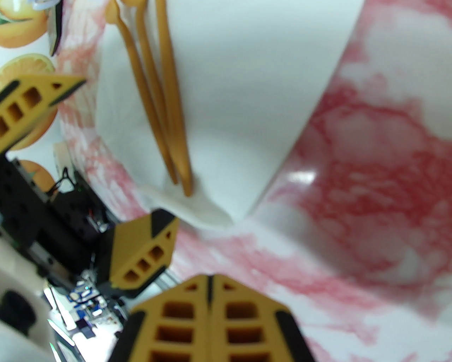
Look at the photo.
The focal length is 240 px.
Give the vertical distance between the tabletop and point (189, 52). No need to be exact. Measured up from the tabletop, point (189, 52) is at 0 cm.
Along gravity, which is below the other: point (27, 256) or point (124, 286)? The one that's lower is point (124, 286).
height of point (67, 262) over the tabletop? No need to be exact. Relative to the tabletop, the height of point (67, 262) is 9 cm.
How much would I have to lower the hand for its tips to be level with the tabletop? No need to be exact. The tool tip's height over the tabletop is 4 cm.
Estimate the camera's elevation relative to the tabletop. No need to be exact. The lens's height over the tabletop is 8 cm.
